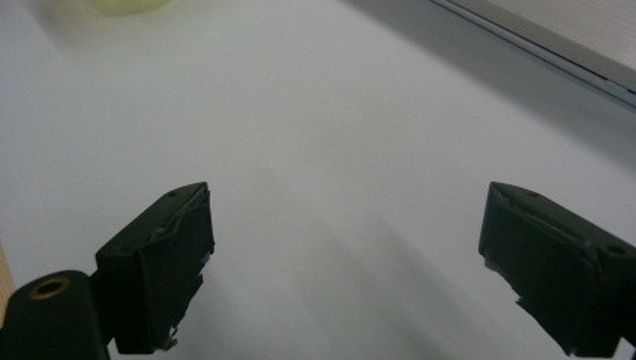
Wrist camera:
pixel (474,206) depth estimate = 5.7 inches
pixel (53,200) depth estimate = 6.1 inches
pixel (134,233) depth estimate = 2.6 inches
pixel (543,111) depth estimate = 6.7 inches
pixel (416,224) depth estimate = 5.6 inches
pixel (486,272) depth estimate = 5.2 inches
